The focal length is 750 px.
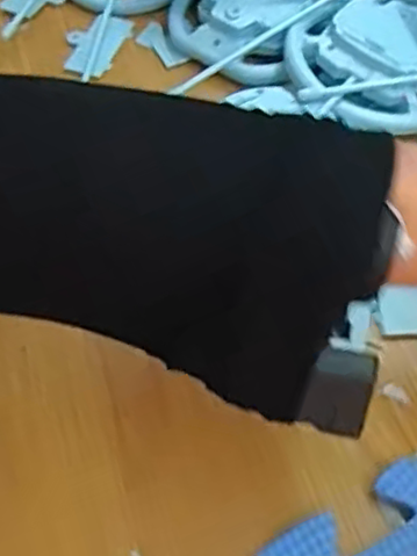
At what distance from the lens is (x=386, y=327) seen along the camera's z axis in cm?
35.8

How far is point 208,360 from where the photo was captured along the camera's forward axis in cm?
27.4

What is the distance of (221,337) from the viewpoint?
27.1cm

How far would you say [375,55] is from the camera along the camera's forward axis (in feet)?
1.314

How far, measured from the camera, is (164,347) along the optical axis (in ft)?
0.897

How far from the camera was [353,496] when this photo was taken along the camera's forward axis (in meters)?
0.320

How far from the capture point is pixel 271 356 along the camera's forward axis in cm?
27.1

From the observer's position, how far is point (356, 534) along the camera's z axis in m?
0.312

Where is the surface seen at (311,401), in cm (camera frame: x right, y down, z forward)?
(3.5, 4.0, 26.7)

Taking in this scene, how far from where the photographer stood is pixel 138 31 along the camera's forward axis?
47.3 cm

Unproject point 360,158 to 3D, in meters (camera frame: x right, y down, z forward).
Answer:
(0.053, -0.042, 0.258)

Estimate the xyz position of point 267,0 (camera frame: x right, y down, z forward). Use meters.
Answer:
(0.037, -0.171, 0.445)
